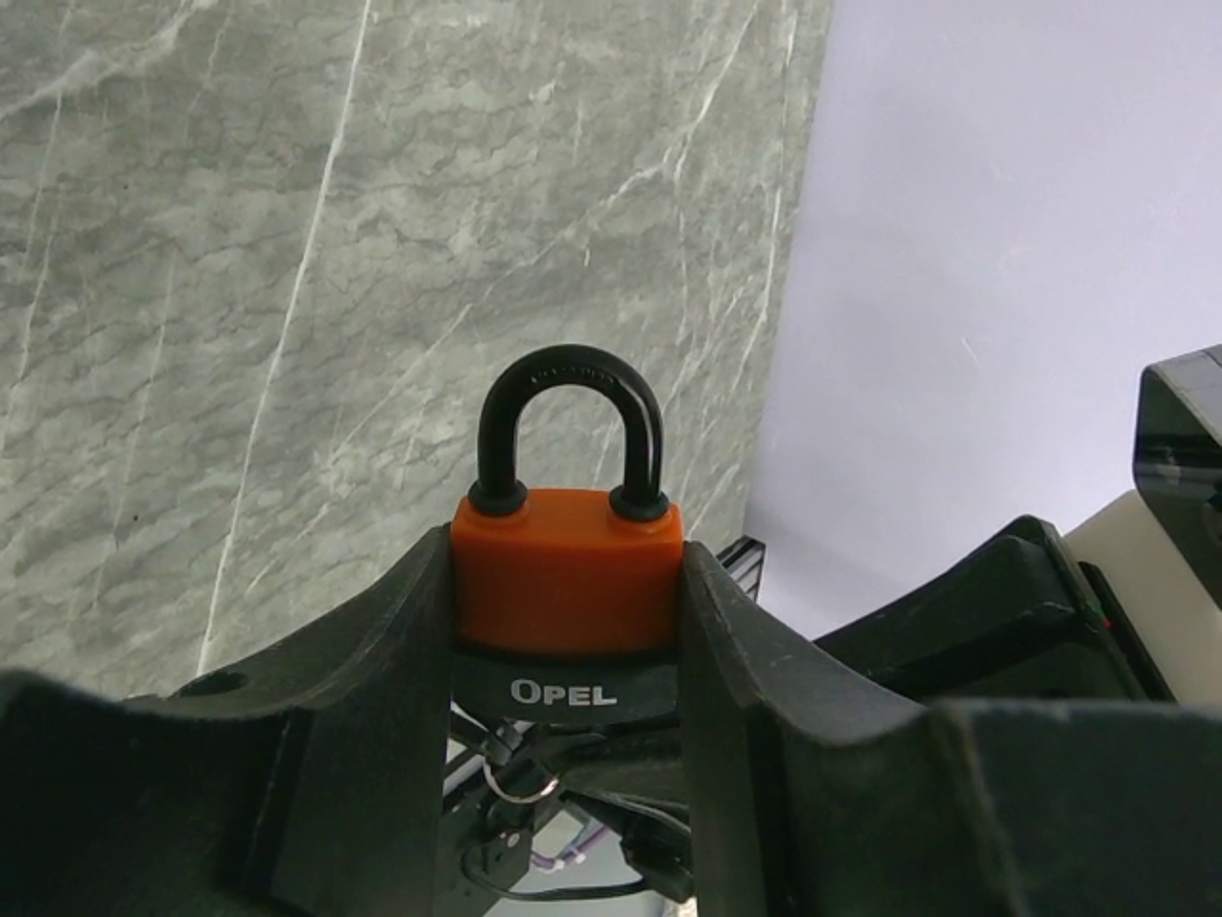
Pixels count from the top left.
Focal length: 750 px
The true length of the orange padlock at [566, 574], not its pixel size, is 0.067 m.
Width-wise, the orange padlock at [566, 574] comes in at 0.040 m.
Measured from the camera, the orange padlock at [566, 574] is 0.128 m away.
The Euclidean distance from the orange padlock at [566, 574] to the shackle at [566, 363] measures 0.036 m.
